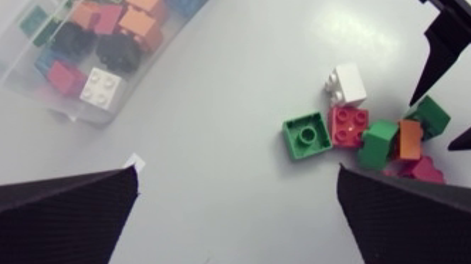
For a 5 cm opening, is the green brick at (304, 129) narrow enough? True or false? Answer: true
